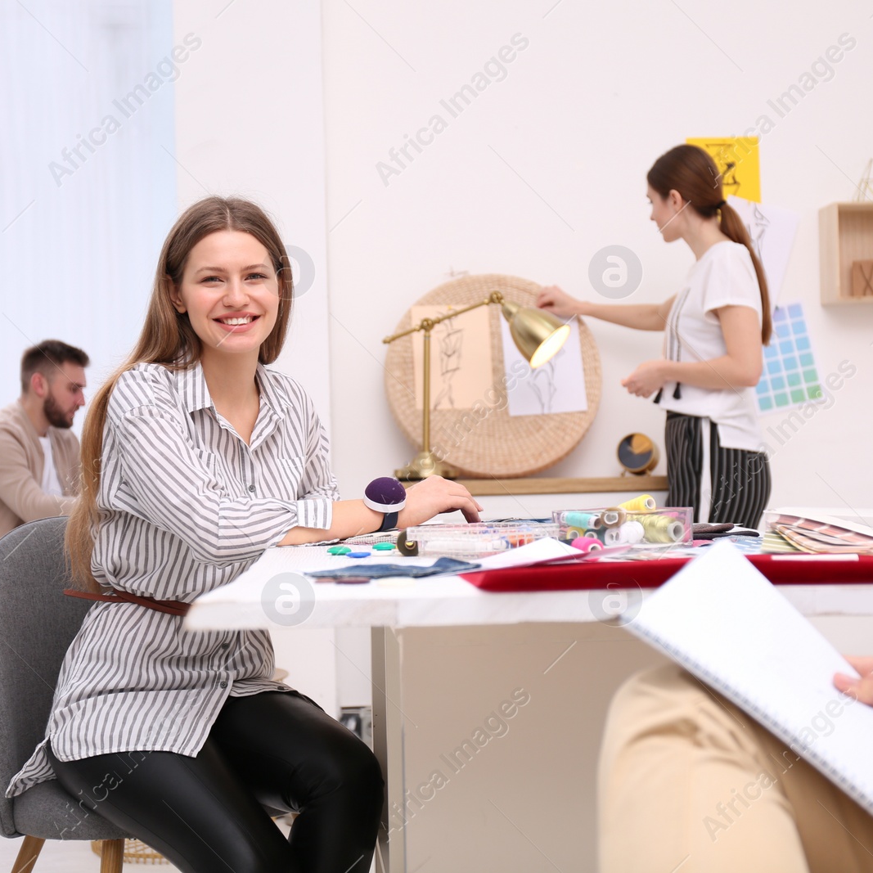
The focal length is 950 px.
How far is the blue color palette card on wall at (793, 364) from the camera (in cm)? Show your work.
Edges: (777, 306), (800, 404)
Actual size ≈ 33.5 cm
Apparent size = √((800 - 777)² + (404 - 306)²) = 101 px
Distance from the camera = focal length · actual size / apparent size = 950 · 33.5 / 101 = 315.1 cm
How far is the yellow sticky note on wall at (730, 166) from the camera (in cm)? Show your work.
Edges: (686, 141), (758, 141)
Actual size ≈ 24.1 cm
Apparent size = 758 - 686 = 72 px
Distance from the camera = focal length · actual size / apparent size = 950 · 24.1 / 72 = 318.0 cm
